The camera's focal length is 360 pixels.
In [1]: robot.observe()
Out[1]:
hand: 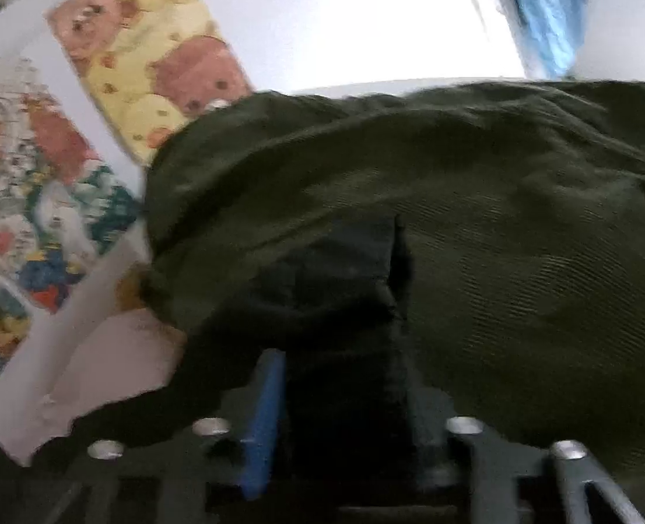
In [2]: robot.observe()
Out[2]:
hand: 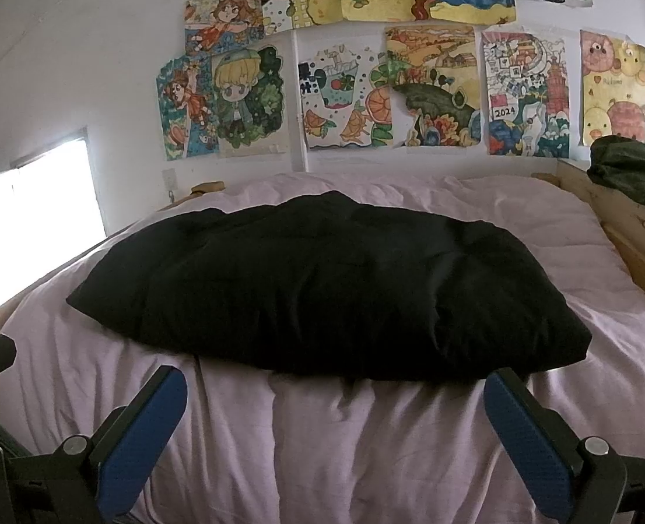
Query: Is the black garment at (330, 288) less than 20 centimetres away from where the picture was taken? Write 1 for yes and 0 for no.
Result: 0
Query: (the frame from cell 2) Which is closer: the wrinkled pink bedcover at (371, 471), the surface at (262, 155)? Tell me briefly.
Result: I'd say the wrinkled pink bedcover at (371, 471).
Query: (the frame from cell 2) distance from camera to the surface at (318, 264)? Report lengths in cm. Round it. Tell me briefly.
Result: It's roughly 31 centimetres from the lens.
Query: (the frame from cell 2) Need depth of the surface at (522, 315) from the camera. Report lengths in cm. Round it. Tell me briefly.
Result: Roughly 24 centimetres.
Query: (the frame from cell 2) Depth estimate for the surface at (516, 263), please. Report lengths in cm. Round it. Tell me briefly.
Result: Roughly 31 centimetres from the viewpoint.
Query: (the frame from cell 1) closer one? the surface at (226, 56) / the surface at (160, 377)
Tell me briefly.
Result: That's the surface at (160, 377).
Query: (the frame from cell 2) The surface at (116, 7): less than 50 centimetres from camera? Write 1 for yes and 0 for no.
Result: 0
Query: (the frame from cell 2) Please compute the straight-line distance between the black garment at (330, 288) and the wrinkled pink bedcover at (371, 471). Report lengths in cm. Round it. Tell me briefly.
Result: Straight line: 16 centimetres.
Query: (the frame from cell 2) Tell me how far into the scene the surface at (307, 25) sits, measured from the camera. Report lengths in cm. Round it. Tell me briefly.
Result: Roughly 86 centimetres from the viewpoint.
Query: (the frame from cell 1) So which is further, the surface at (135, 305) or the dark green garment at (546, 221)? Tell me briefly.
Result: The surface at (135, 305) lies farther out.
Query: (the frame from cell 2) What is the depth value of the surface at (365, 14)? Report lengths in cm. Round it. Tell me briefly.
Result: It's 82 centimetres away.
